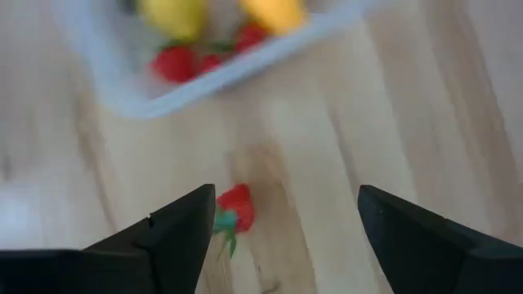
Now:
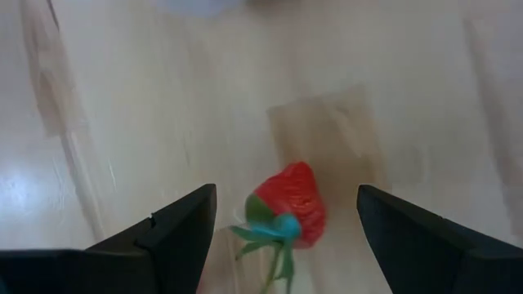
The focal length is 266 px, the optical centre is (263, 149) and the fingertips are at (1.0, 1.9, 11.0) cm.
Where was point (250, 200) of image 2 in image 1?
[217, 204]
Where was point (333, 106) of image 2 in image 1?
[260, 150]
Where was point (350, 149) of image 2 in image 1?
[271, 175]
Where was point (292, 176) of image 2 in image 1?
[236, 191]
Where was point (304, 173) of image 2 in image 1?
[243, 189]
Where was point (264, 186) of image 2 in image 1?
[219, 197]
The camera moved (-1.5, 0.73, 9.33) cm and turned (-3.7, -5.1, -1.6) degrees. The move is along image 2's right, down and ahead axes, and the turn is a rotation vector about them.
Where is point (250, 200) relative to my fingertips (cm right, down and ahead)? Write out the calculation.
Same point in image 1: (217, 204)
Lens distortion: small
With the camera's turn undone = (217, 204) rotated by (3.7, 5.1, 1.6) degrees = (240, 185)
Parallax in y = 185 - 200 = -15 px
Pixels from centre = 185 - 149 = 36 px
Depth = (focal length * move down - pixels from centre * move ahead) / parallax = (266 * 0.73 - 36 * 9.33) / (-15) = (194.18 - 335.88) / (-15) = -141.7 / (-15) = 9.4 cm
Right of the camera = (x - centre x) * depth / focal length = (250 - 263) * 9.4 / 266 = -0.5 cm
Down from the camera = (y - centre y) * depth / focal length = (200 - 149) * 9.4 / 266 = 1.8 cm
From the fingertips = (right, down, depth) - fingertips = (-0.5, 1.8, 9.4) - (1.0, 1.9, 11.0) = (-1.5, -0.1, -1.6) cm
If I closed now, would that point be between the fingertips? yes
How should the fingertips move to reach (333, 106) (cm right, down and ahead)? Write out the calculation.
Same point in image 1: (260, 150)
Lens distortion: small
With the camera's turn undone = (260, 150) rotated by (3.7, 5.1, 1.6) degrees = (284, 133)
Parallax in x = 284 - 333 = -49 px
Pixels from centre = 284 - 263 = 21 px
Depth = (focal length * move right - pixels from centre * move ahead) / parallax = (266 * (-1.5) - 21 * 9.33) / (-49) = (-399 - 195.93) / (-49) = -594.93 / (-49) = 12.1 cm
Right of the camera = (x - centre x) * depth / focal length = (333 - 263) * 12.1 / 266 = 3.2 cm
Down from the camera = (y - centre y) * depth / focal length = (106 - 149) * 12.1 / 266 = -2.0 cm
From the fingertips = (right, down, depth) - fingertips = (3.2, -2.0, 12.1) - (1.0, 1.9, 11.0) = (2.2, -3.9, 1.1) cm
If I closed now, would that point be between the fingertips? no
